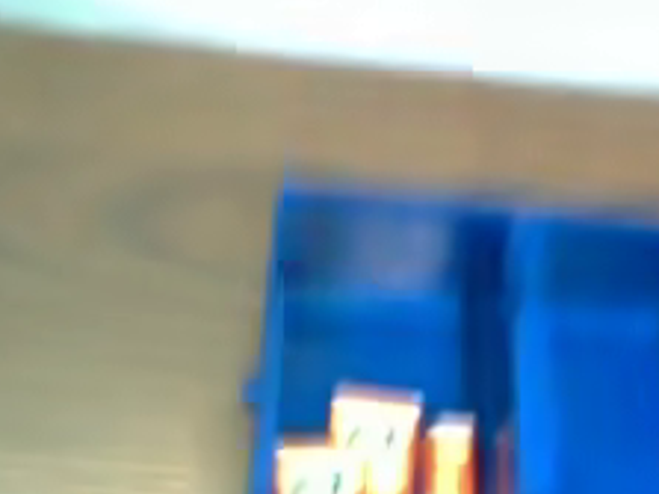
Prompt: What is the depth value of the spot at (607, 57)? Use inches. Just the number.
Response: 19.5

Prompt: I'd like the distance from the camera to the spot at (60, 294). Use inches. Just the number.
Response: 17.5

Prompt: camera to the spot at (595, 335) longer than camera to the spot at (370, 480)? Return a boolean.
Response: True

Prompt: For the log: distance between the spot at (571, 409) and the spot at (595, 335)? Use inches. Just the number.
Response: 1.6

